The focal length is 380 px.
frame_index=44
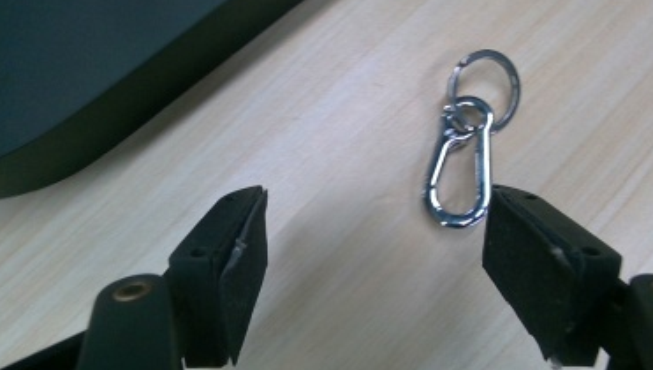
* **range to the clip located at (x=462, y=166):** 14 cm
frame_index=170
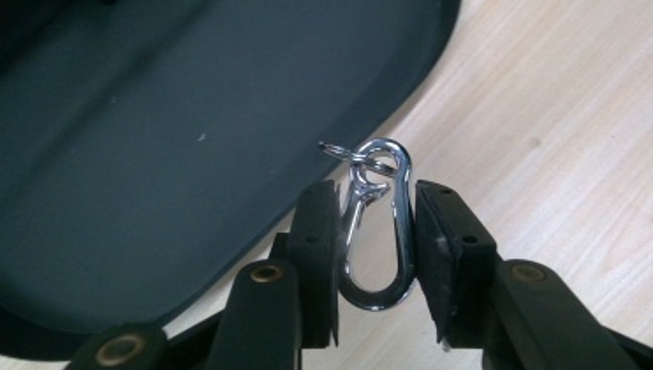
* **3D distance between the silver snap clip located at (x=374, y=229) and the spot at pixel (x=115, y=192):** 14 cm
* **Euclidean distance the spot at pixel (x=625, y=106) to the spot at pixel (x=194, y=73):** 24 cm
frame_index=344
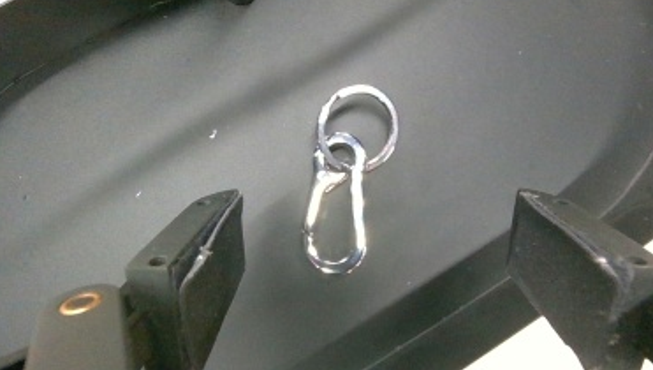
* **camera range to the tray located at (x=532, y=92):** 15 cm
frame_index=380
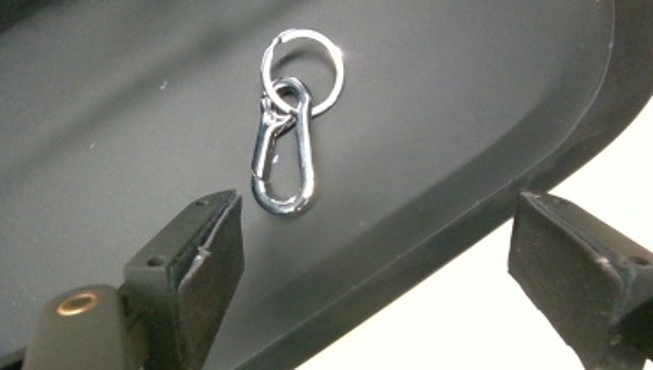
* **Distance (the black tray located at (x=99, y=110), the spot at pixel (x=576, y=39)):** 19 cm
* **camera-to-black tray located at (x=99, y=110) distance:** 14 cm
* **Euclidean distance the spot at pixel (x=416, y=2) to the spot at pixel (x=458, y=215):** 9 cm
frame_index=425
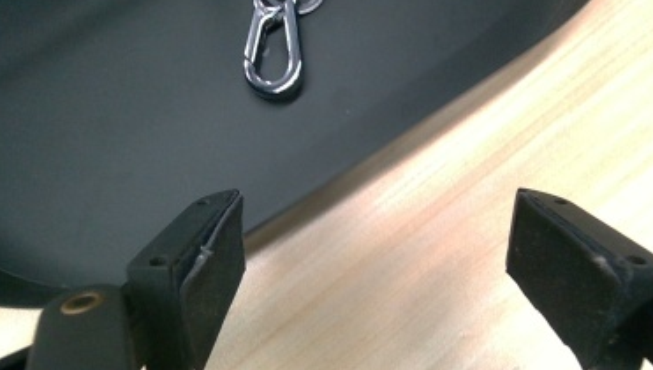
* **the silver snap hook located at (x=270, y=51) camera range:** 16 cm
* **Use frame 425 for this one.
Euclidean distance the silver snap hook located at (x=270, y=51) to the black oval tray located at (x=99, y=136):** 7 cm
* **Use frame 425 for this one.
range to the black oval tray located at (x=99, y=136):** 15 cm
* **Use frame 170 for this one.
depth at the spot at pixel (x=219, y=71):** 20 cm
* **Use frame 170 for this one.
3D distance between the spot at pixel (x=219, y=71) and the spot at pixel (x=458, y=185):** 14 cm
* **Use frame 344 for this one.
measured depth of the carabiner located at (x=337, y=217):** 14 cm
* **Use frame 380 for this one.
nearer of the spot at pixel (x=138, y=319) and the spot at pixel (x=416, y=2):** The spot at pixel (x=138, y=319)
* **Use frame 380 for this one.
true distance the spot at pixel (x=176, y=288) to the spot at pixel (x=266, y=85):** 10 cm
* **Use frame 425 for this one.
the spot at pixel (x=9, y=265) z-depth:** 14 cm
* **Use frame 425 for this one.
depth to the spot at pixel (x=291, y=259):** 15 cm
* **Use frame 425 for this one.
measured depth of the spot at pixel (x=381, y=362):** 14 cm
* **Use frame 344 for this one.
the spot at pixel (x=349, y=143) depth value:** 14 cm
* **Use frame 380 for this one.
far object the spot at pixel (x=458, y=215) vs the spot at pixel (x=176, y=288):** The spot at pixel (x=458, y=215)
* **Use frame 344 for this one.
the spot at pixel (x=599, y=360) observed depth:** 7 cm
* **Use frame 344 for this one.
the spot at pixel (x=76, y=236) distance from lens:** 13 cm
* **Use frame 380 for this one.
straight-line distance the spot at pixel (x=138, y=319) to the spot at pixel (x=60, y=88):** 11 cm
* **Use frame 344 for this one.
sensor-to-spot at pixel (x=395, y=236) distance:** 14 cm
